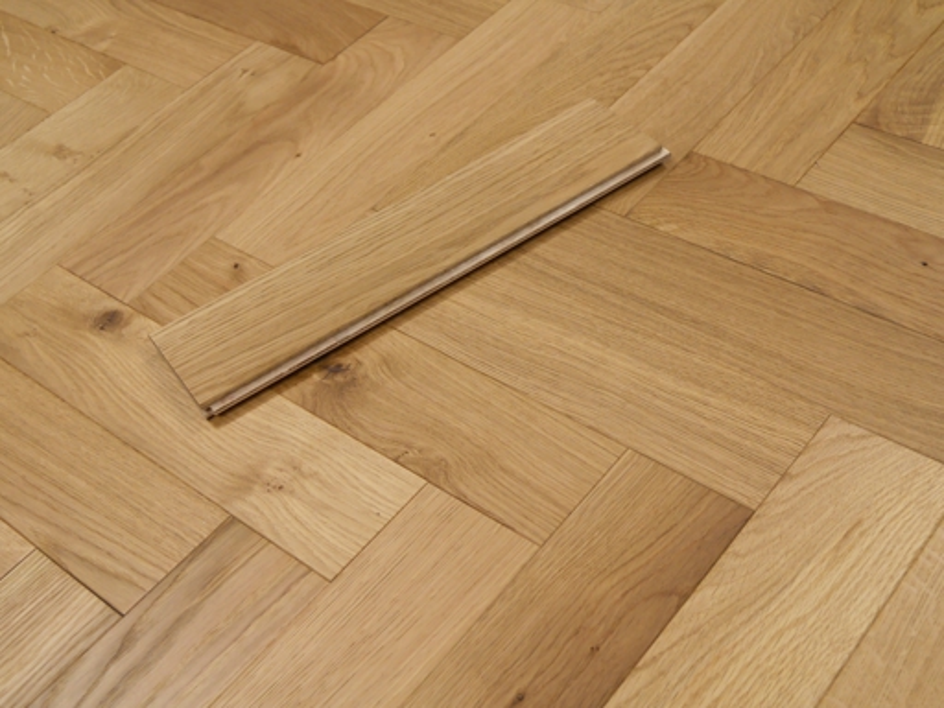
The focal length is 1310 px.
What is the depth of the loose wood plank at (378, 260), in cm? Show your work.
Edges: (180, 383), (634, 127)
Real size: about 38.9 cm
Size in the image = sqrt((634 - 180)^2 + (383 - 127)^2) = 521 px
Depth = focal length * real size / size in the image = 1310 * 38.9 / 521 = 97.8 cm
